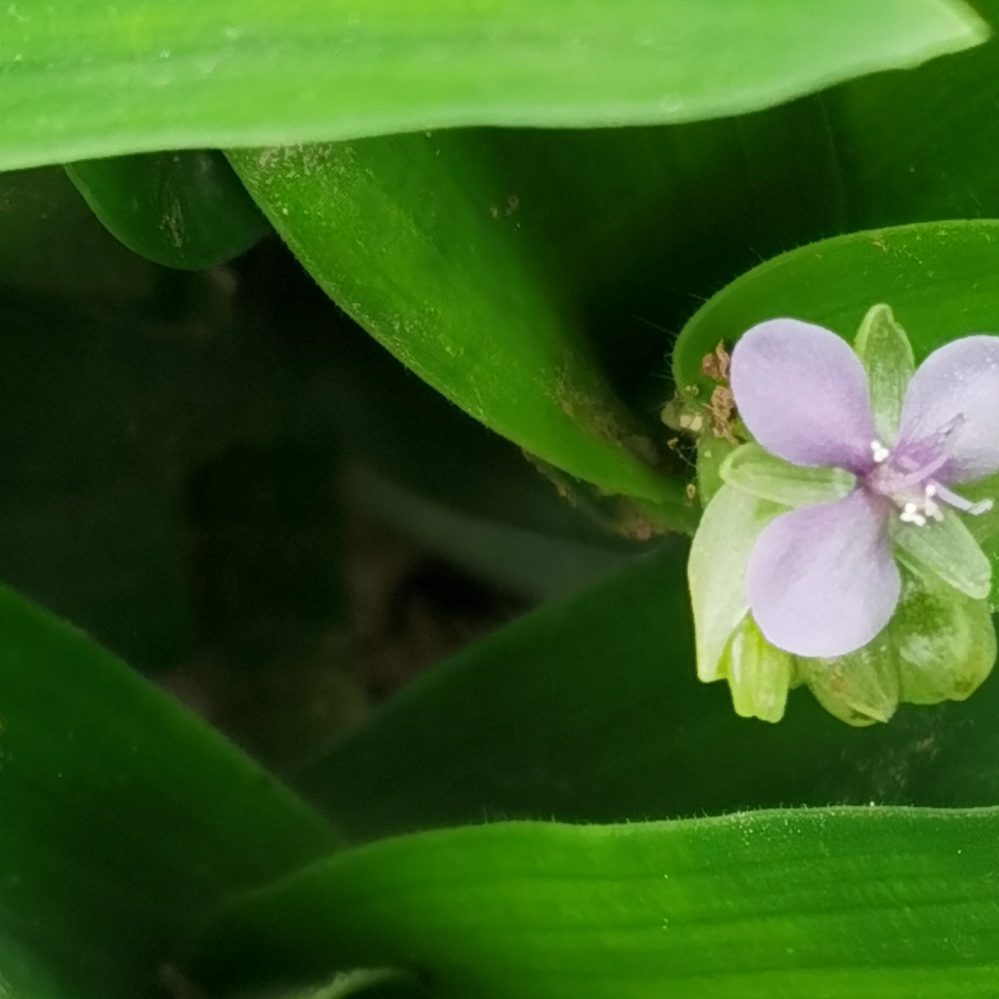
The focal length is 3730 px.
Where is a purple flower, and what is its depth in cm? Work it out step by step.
Position in the image: (881, 469)
Edges: (777, 647), (957, 336)
Span in the image = sqrt((957 - 777)^2 + (647 - 336)^2) = 359 px
Actual span: about 1.5 cm
Distance from the camera = focal length * actual span / span in the image = 3730 * 1.5 / 359 = 15.6 cm
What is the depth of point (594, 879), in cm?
16.7
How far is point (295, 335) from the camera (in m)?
0.210
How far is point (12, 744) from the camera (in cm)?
17.5
